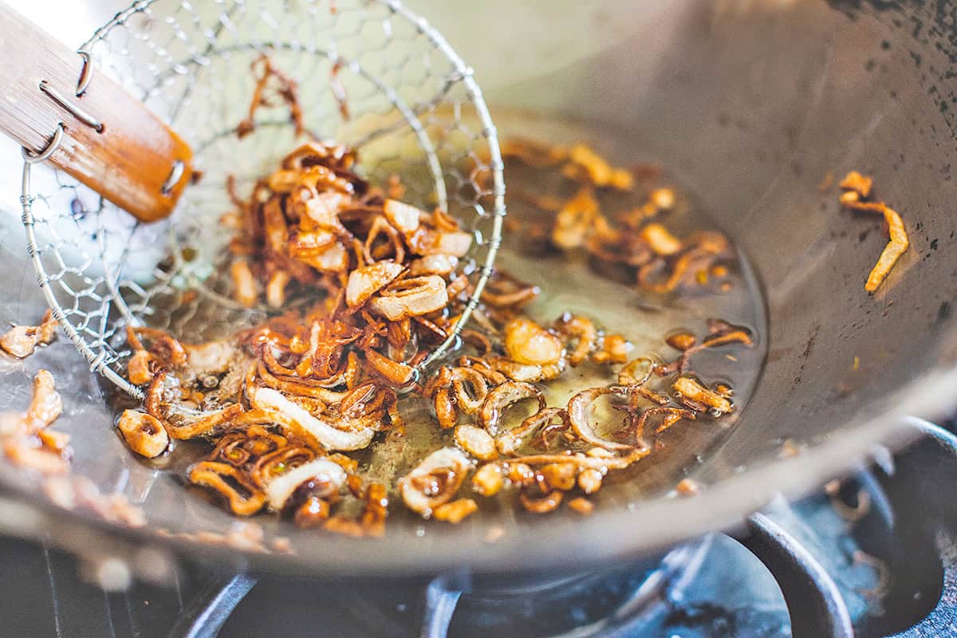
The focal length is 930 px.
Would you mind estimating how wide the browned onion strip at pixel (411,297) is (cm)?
Best guess: 1.0 centimetres.

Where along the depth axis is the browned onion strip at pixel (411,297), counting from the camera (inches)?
9.8 inches from the camera.

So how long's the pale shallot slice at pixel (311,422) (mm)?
I'd guess 32 millimetres.

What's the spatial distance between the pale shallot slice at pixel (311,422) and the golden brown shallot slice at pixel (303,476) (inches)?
They're about 0.6 inches apart.

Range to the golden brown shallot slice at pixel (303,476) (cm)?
Approximately 22.7 centimetres.

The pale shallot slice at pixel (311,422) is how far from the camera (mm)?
237 millimetres from the camera.

